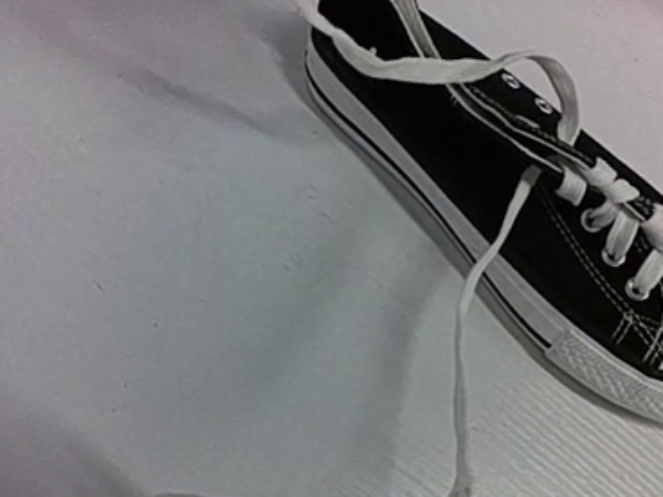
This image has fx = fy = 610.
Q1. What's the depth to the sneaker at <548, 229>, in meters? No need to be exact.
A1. ~0.23m.

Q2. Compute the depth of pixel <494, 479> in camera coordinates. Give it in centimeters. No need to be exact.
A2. ~21cm.

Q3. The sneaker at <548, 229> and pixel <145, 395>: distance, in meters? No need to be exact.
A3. ~0.16m.

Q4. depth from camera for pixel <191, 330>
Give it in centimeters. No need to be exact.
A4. ~22cm.

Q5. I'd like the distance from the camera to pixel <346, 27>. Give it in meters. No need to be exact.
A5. ~0.25m.

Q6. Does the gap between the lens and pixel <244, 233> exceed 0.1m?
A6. Yes.

